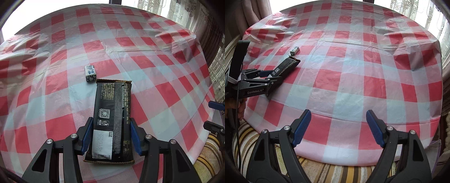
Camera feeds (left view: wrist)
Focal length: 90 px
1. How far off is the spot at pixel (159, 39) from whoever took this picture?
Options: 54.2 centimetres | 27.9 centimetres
27.9 centimetres
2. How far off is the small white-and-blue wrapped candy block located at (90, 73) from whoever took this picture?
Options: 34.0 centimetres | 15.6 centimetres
15.6 centimetres
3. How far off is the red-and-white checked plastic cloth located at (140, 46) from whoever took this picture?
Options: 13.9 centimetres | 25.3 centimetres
25.3 centimetres
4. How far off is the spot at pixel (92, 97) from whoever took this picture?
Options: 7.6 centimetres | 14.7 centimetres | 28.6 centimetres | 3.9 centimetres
14.7 centimetres
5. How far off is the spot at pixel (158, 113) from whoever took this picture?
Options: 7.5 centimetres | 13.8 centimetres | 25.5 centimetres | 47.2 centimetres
13.8 centimetres
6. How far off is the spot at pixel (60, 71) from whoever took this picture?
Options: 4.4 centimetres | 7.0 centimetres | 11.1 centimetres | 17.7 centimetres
17.7 centimetres
